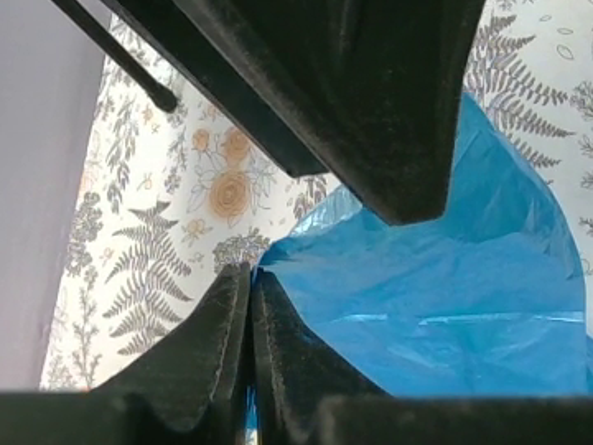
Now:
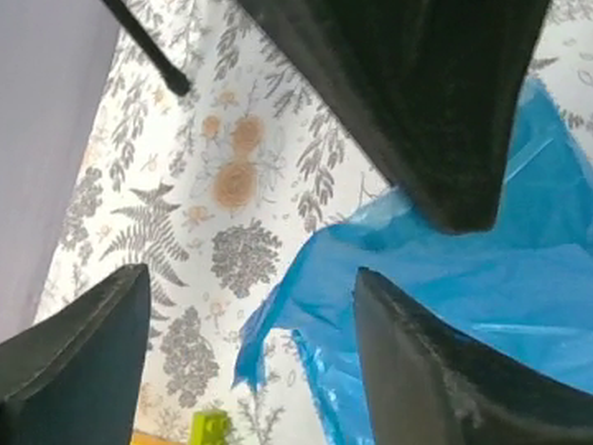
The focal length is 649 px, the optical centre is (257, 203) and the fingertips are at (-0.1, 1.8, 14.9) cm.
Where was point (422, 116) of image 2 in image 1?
[358, 108]
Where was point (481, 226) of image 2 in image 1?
[431, 216]
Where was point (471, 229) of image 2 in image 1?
[420, 221]
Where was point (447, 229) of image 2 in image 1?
[394, 226]
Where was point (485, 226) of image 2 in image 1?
[434, 215]
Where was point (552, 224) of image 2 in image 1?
[491, 217]
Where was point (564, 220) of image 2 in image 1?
[502, 211]
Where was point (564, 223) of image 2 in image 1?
[503, 214]
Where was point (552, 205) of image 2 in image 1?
[489, 197]
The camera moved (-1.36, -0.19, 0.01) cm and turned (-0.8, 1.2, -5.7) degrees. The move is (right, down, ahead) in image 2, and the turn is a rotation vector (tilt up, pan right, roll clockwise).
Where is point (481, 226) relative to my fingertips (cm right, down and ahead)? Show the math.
Match in image 1: (431, 216)
Lens distortion: small
Without the rotation = (431, 216) rotated by (0.8, -1.2, 5.7) degrees = (415, 223)
Disparity in x = 415 - 481 = -66 px
Pixels from centre = 415 - 257 = 158 px
Depth = (focal length × move right - pixels from centre × move ahead) / disparity = (649 × (-1.36) - 158 × 0.01) / (-66) = (-882.64 - 1.58) / (-66) = -884.22 / (-66) = 13.4 cm
Right of the camera = (x - centre x) × depth / focal length = (481 - 257) × 13.4 / 649 = 4.6 cm
Down from the camera = (y - centre y) × depth / focal length = (226 - 203) × 13.4 / 649 = 0.5 cm
From the fingertips = (right, down, depth) - fingertips = (4.6, 0.5, 13.4) - (-0.1, 1.8, 14.9) = (4.7, -1.3, -1.5) cm
Is that point where the fingertips would close? no
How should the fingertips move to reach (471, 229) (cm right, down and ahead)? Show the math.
Match in image 1: (420, 221)
Lens distortion: small
Without the rotation = (420, 221) rotated by (0.8, -1.2, 5.7) degrees = (403, 227)
Disparity in x = 403 - 471 = -68 px
Pixels from centre = 403 - 257 = 146 px
Depth = (focal length × move right - pixels from centre × move ahead) / disparity = (649 × (-1.36) - 146 × 0.01) / (-68) = (-882.64 - 1.46) / (-68) = -884.1 / (-68) = 13.0 cm
Right of the camera = (x - centre x) × depth / focal length = (471 - 257) × 13.0 / 649 = 4.3 cm
Down from the camera = (y - centre y) × depth / focal length = (229 - 203) × 13.0 / 649 = 0.5 cm
From the fingertips = (right, down, depth) - fingertips = (4.3, 0.5, 13.0) - (-0.1, 1.8, 14.9) = (4.4, -1.3, -1.9) cm
Is that point where the fingertips would close? no
